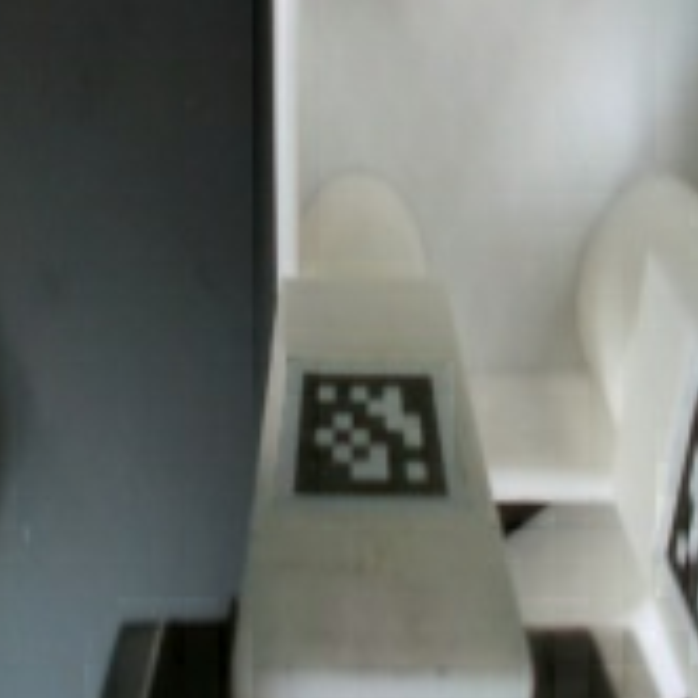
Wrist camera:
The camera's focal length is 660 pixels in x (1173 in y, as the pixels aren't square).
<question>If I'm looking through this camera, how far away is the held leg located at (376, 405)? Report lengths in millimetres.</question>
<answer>87 mm</answer>
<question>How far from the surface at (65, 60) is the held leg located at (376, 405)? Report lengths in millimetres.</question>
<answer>101 mm</answer>
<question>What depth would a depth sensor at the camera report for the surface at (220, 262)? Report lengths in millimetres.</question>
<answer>162 mm</answer>
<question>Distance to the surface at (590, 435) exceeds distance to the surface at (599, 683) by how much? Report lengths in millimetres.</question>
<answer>77 mm</answer>
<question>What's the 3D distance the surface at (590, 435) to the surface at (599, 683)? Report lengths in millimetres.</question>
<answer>83 mm</answer>
